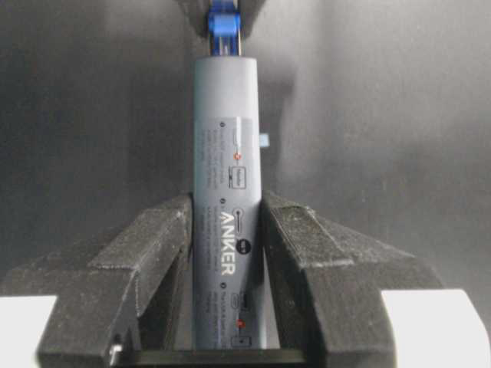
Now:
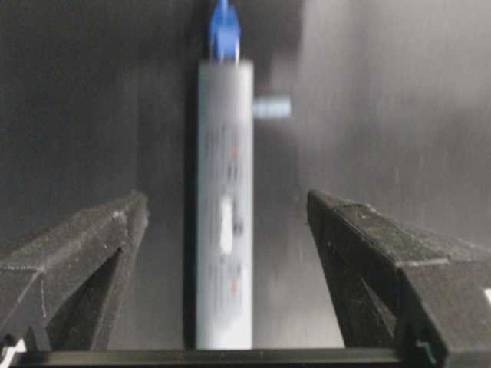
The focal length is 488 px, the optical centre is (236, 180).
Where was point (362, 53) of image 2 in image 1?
[331, 91]
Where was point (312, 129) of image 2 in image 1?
[290, 157]
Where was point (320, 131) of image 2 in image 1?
[296, 159]
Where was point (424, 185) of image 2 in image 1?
[389, 205]
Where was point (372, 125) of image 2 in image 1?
[342, 153]
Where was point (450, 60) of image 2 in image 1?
[409, 96]
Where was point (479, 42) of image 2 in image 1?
[434, 79]
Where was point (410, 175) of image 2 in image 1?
[377, 196]
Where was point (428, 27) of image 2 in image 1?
[389, 67]
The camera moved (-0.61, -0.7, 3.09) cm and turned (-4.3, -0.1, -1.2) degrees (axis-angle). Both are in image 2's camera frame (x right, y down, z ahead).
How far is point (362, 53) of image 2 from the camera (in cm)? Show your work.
Match in image 1: (331, 91)
Lens distortion: small
With the camera's turn undone = (331, 91) rotated by (4.3, 0.1, 1.2) degrees = (336, 55)
Parallax in x = 336 − 362 = -26 px
Pixels from centre = 336 − 236 = 100 px
Depth = (focal length × move right − pixels from centre × move ahead) / parallax = (488 × (-0.61) − 100 × 3.09) / (-26) = (-297.68 − 309) / (-26) = -606.68 / (-26) = 23.3 cm
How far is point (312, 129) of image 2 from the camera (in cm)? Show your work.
Match in image 1: (290, 157)
Lens distortion: small
With the camera's turn undone = (290, 157) rotated by (4.3, 0.1, 1.2) degrees = (292, 121)
Parallax in x = 292 − 312 = -20 px
Pixels from centre = 292 − 236 = 56 px
Depth = (focal length × move right − pixels from centre × move ahead) / parallax = (488 × (-0.61) − 56 × 3.09) / (-20) = (-297.68 − 173.04) / (-20) = -470.72 / (-20) = 23.5 cm
